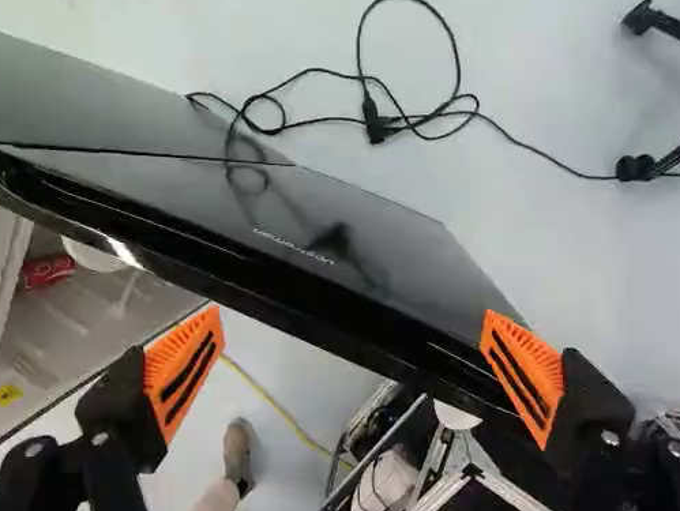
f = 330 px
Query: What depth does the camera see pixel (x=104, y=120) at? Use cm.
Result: 41.3 cm
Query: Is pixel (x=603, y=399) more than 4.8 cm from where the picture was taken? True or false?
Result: true
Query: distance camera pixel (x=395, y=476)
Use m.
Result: 0.674 m
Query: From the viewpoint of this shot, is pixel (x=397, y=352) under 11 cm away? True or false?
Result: false
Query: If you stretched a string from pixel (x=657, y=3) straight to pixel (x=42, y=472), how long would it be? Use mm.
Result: 1305 mm
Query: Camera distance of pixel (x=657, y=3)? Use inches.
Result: 29.3 in
